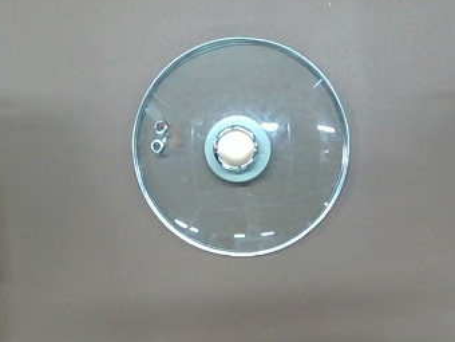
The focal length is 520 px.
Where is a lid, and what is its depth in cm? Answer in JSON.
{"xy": [240, 140], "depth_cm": 52.2}
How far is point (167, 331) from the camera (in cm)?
60.4
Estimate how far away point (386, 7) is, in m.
0.559
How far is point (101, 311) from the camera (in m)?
0.604
